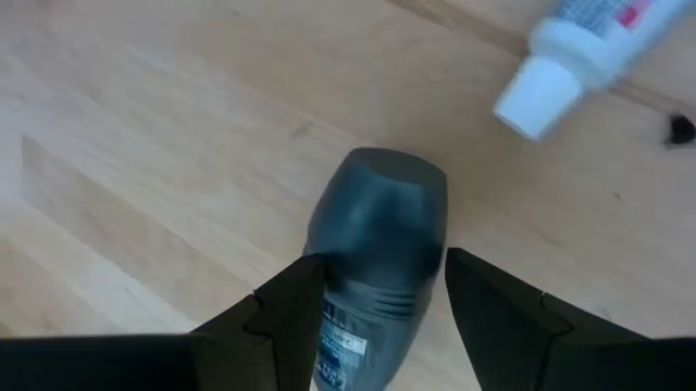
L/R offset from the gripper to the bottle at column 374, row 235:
0.3 cm to the left
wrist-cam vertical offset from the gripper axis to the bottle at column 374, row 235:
1.2 cm up
